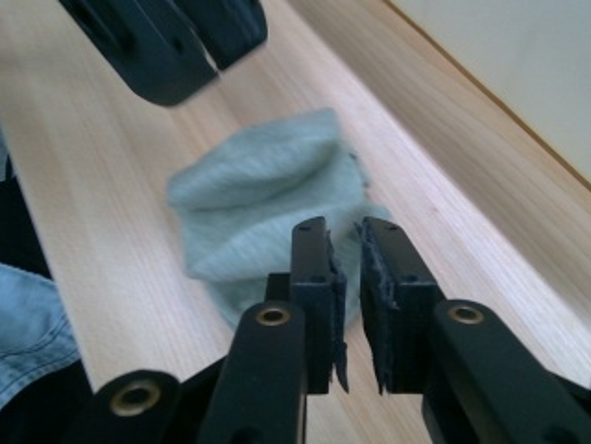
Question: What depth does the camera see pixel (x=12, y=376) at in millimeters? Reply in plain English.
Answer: About 206mm from the camera.

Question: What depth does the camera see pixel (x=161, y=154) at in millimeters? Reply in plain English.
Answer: About 204mm from the camera.

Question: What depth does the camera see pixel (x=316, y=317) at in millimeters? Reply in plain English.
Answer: About 64mm from the camera.

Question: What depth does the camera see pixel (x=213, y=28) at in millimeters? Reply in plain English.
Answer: About 117mm from the camera.

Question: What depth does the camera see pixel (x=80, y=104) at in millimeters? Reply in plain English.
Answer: About 223mm from the camera.

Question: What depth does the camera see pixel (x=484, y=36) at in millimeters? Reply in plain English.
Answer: About 169mm from the camera.

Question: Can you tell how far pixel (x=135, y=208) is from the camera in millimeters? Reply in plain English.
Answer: Close to 194mm.

